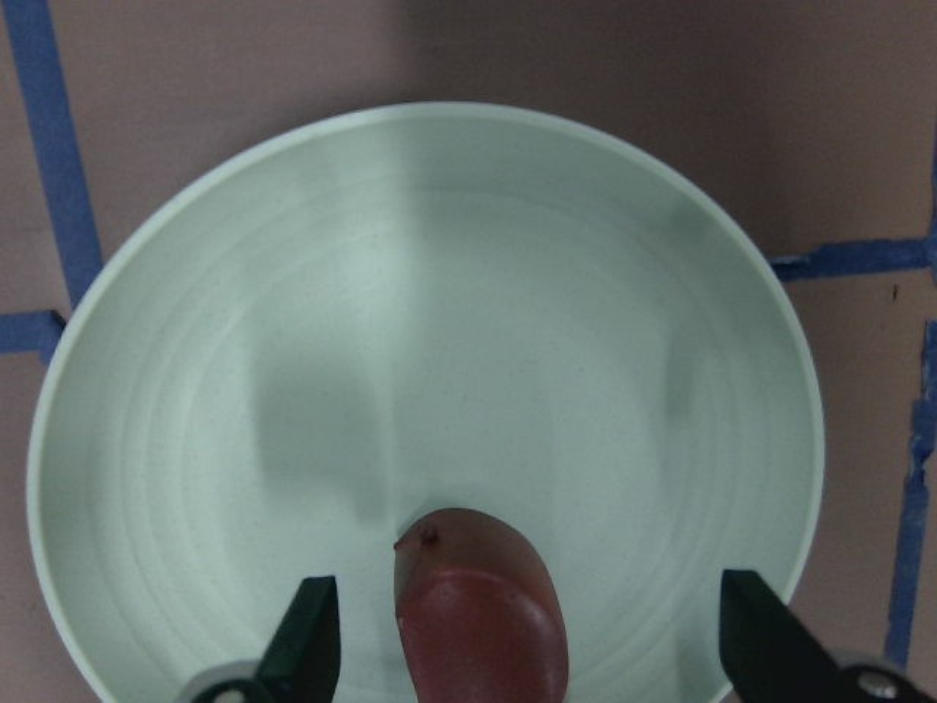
Along the approach axis only, how far from the fingertips to the pale green plate seen at (439, 295) (millimeters)? No need to be exact. Say it as you would aloud.
Twenty-six millimetres.

How far left/right must the TCP travel to sit in line with the pale green plate seen at (439, 295) (millimeters)? No need to be exact. Say it as you would aloud.
Left by twenty-one millimetres.

